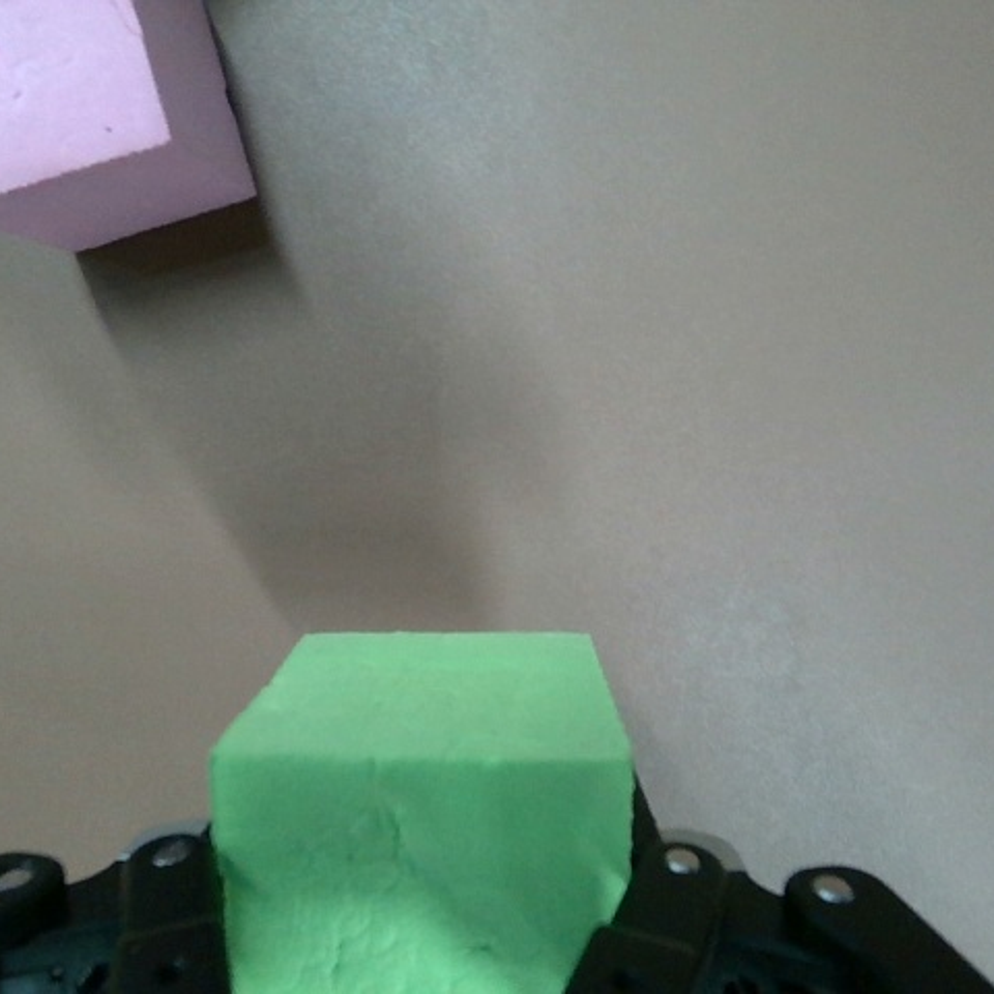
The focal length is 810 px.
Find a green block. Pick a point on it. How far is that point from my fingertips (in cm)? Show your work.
Where the fingertips would meet: pixel (446, 809), depth ≈ 16.4 cm
Green block: pixel (423, 792), depth ≈ 10.7 cm
Ahead = object depth - fingertip depth = 10.7 - 16.4 = -5.7 cm
Right of the fingertips ≈ 0.0 cm
Down from the fingertips ≈ -2.4 cm
Total distance = √(ahead² + right² + down²) = √((-5.7)² + 0.0² + (-2.4)²) = 6.2 cm
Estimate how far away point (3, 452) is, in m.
0.251
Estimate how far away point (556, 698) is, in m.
0.128
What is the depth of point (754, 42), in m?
0.222
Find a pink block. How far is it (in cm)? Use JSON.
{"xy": [69, 123], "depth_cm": 18.0}
